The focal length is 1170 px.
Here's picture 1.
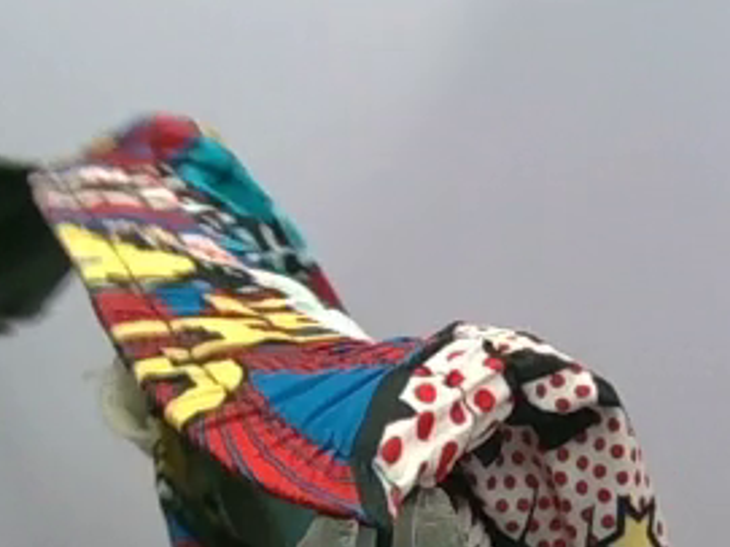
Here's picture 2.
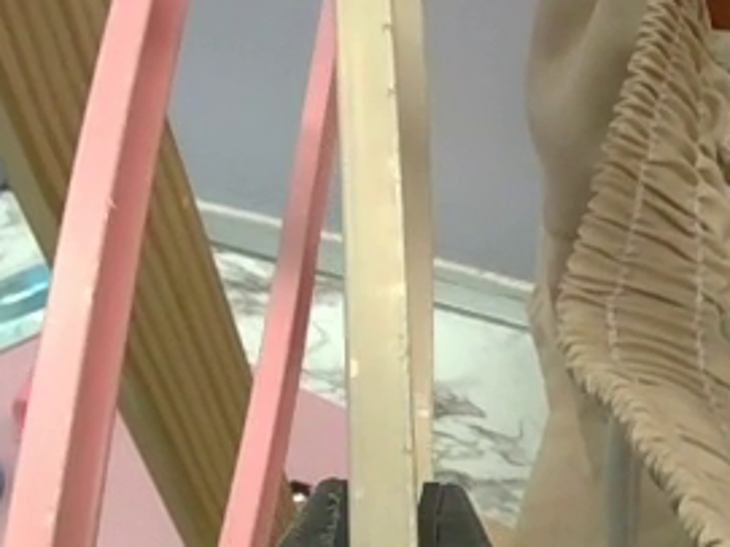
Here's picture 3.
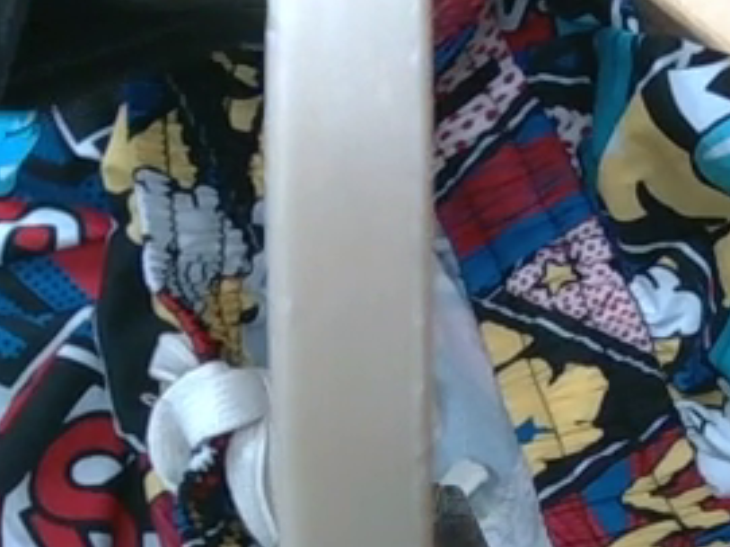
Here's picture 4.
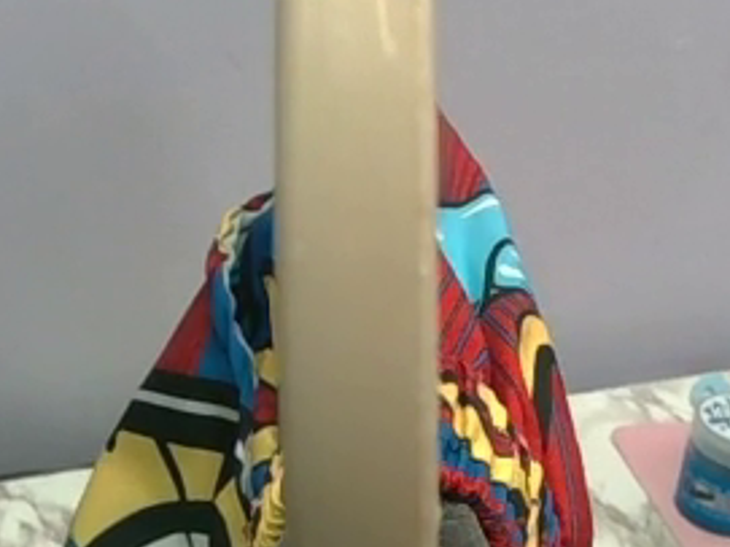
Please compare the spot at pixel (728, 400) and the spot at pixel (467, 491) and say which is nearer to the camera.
The spot at pixel (467, 491).
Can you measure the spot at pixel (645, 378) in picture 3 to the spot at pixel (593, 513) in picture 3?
Somewhere around 1.7 inches.
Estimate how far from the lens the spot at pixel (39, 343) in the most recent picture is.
I'd say 30.1 inches.
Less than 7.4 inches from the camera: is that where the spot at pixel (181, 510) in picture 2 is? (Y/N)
N
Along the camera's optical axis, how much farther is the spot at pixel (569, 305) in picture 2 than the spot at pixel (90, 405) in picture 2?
It's 1.9 inches farther away.
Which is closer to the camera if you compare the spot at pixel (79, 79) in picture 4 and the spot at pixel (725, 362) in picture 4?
The spot at pixel (79, 79) in picture 4, it seems.
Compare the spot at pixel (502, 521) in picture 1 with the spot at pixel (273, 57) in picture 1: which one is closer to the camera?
The spot at pixel (502, 521) in picture 1 is the nearer one.
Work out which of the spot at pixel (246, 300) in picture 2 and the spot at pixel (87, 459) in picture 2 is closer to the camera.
The spot at pixel (87, 459) in picture 2 is the nearer one.
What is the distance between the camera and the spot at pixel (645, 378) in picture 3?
11.3 inches.
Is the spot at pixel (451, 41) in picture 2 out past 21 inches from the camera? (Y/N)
Y
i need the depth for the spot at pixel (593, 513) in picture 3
It's about 10.2 inches away.
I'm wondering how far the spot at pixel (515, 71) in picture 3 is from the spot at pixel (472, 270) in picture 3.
Close to 2.1 inches.
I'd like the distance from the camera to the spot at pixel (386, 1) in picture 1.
The spot at pixel (386, 1) in picture 1 sits about 36.6 inches away.
